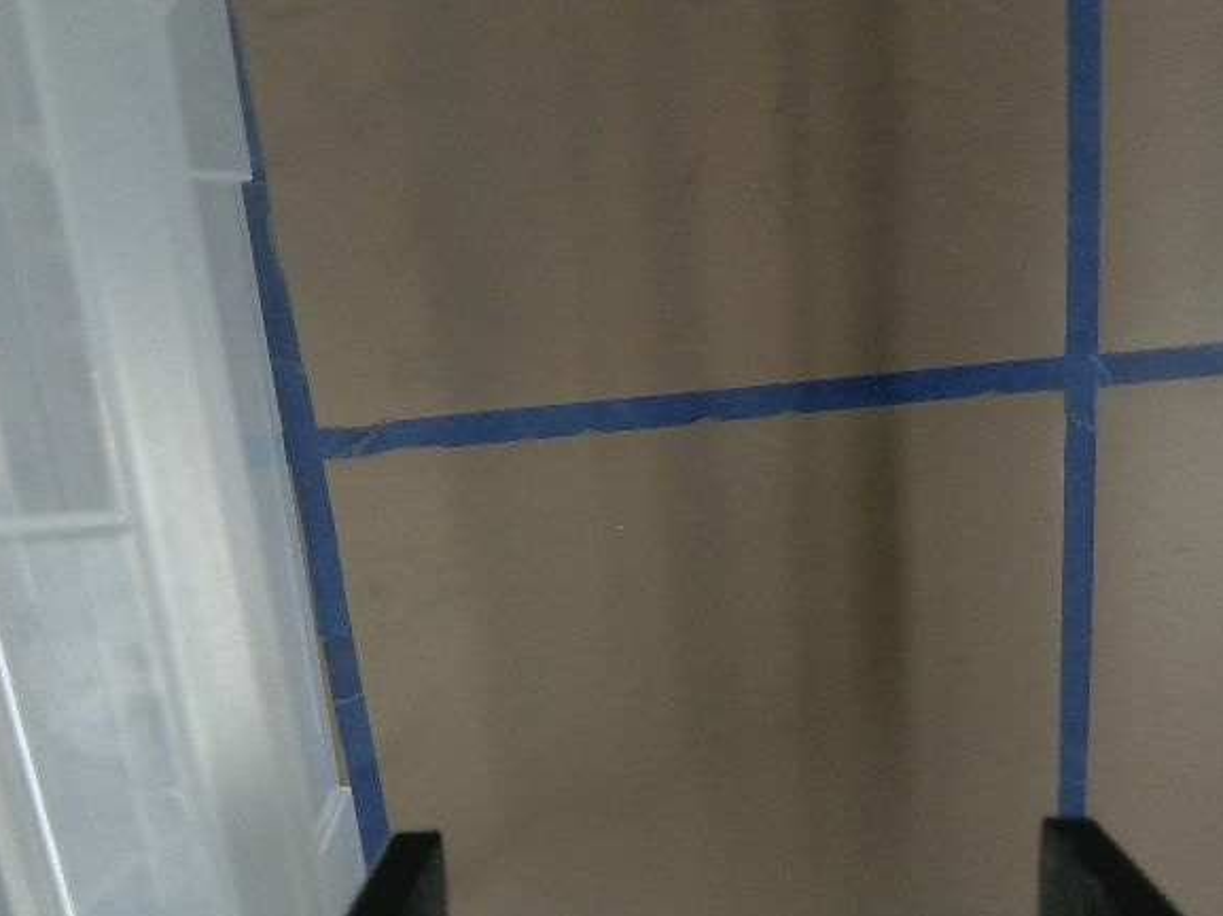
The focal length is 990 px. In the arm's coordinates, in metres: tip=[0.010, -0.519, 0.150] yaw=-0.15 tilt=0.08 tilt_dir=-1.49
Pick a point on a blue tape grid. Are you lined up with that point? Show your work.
Blue tape grid: at (700, 406)
Where the gripper would land: (689, 576)
Error right in the image: about 0.004 m
Error up in the image: about 0.055 m
Image right, in the arm's axes = (cos(yaw), sin(yaw)) = (cos(-0.15), sin(-0.15)) = (0.989, -0.149)
Image up, in the arm's axes = (-sin(yaw), cos(yaw)) = (0.149, 0.989)
Move = error right * image right + error up * image up = 0.004 * (0.989, -0.149) + 0.055 * (0.149, 0.989) = (0.012, 0.054) m
Goal = tip + move = (0.010, -0.519) + (0.012, 0.054) = (0.022, -0.465) m
Length of the move = sqrt(0.012^2 + 0.054^2) = 0.055 m
Lined up (within 0.02 m)? 0.055 >= 0.02, so no
